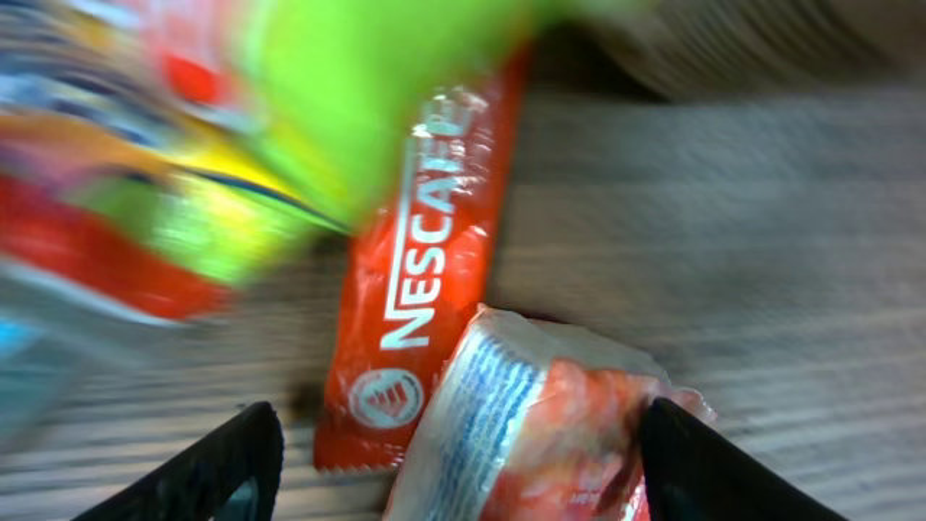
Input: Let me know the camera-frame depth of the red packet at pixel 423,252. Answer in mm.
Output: 93 mm.
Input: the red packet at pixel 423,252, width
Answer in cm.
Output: The red packet at pixel 423,252: about 2.8 cm.
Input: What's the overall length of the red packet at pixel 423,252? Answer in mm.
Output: About 81 mm, I think.
